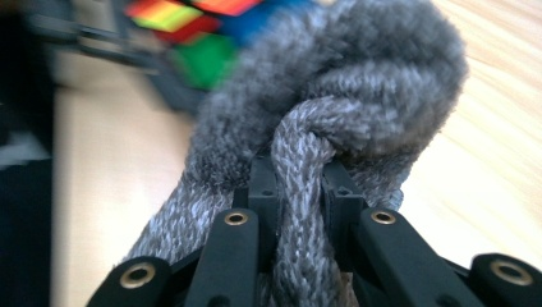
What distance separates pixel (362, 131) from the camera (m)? approximately 0.084 meters
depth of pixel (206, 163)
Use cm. approximately 9.8 centimeters
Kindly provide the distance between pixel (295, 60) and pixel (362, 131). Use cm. approximately 2.9 centimeters
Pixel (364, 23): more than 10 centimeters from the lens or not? no
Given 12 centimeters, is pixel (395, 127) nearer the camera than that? yes
